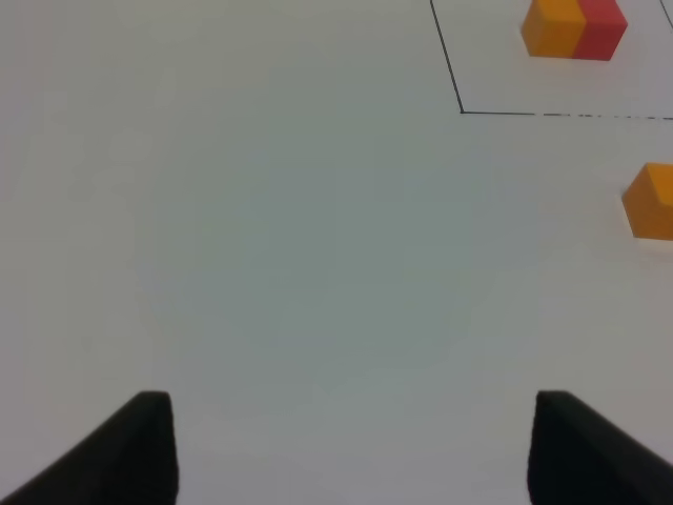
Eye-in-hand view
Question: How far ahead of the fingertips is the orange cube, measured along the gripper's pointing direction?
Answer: Approximately 32.9 cm.

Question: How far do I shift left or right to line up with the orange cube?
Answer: Right 21.7 cm.

